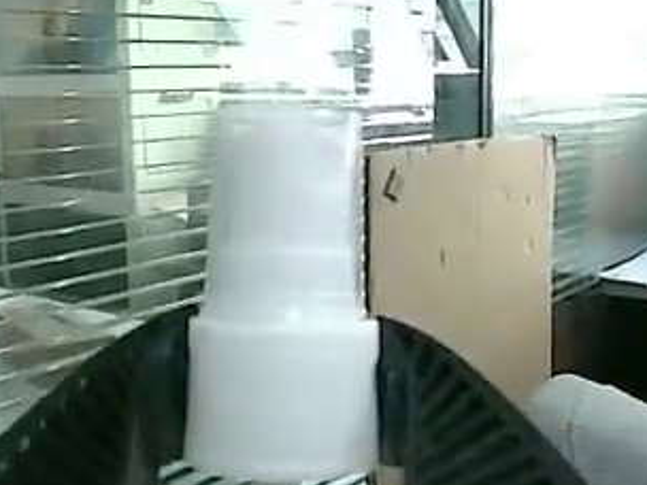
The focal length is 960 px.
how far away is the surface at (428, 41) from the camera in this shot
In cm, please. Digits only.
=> 118.9
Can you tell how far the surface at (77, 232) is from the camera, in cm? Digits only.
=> 80.8
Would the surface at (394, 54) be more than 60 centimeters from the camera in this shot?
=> yes
